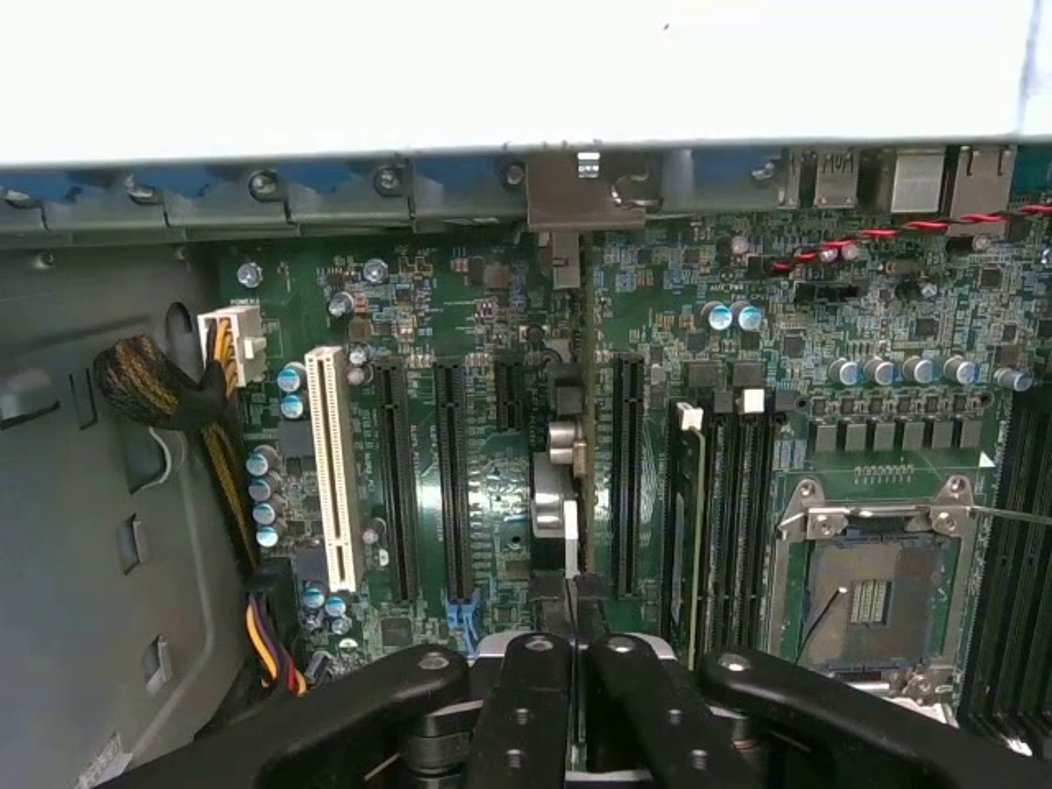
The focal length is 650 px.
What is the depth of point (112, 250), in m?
0.17
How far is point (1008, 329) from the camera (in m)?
0.22
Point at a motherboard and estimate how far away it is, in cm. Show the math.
Pixel: (702, 423)
Edge pixels: (244, 433), (1003, 459)
Span in pixels = √((1003 - 244)² + (459 - 433)²) = 759 px
True span ≈ 27.5 cm
Depth = focal length × true span / span in pixels = 650 × 27.5 / 759 = 23.6 cm
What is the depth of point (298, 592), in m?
0.24
